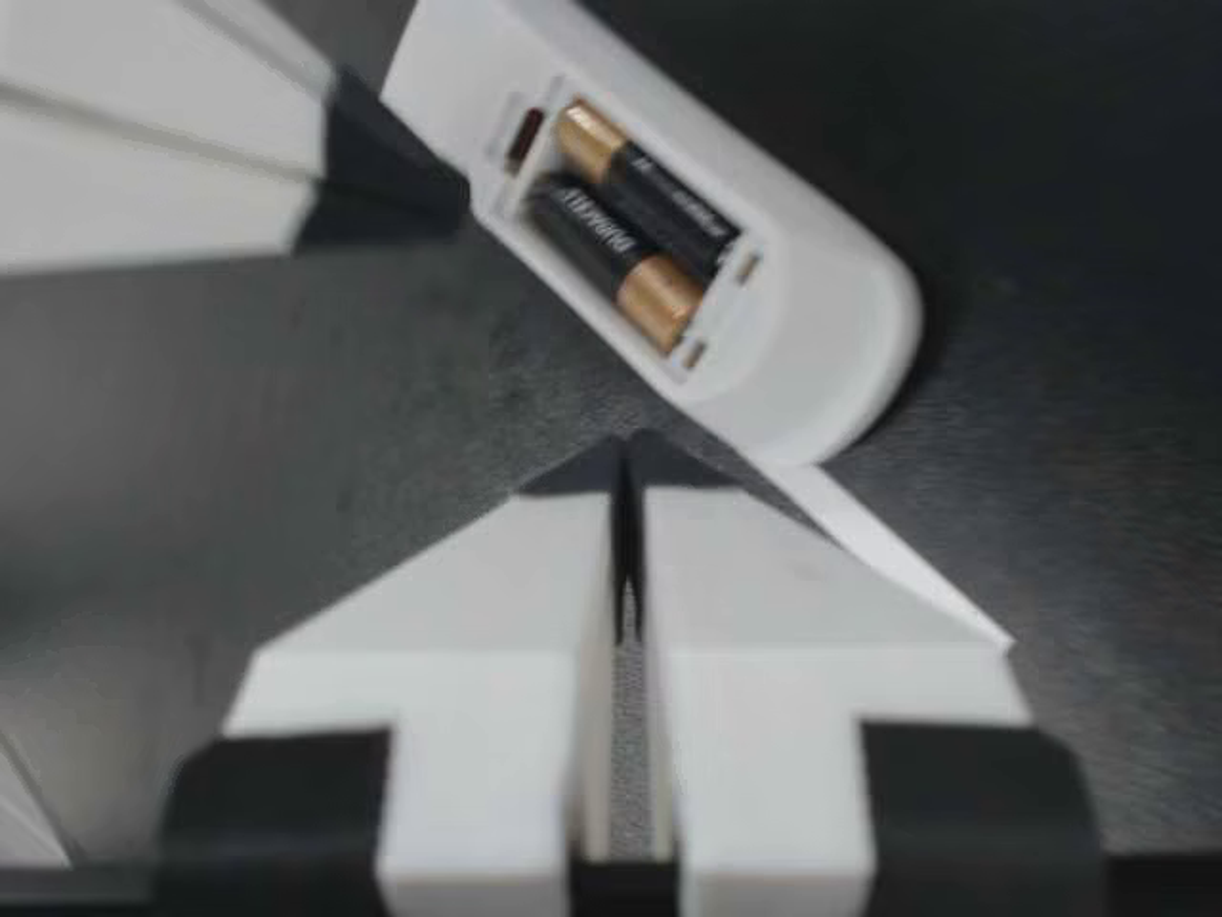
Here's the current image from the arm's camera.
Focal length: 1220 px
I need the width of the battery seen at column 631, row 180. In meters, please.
0.013 m.

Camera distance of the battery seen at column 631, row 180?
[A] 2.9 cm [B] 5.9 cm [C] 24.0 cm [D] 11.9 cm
[C]

